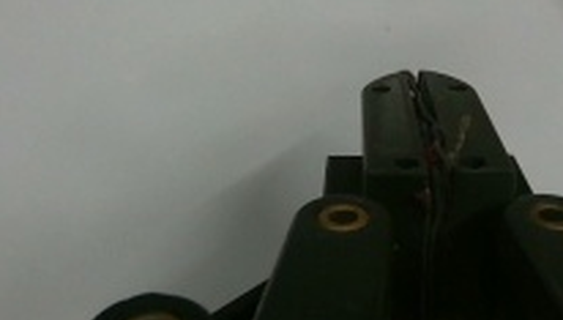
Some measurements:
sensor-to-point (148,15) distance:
163 mm
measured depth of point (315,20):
160 mm
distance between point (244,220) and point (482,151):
70 mm
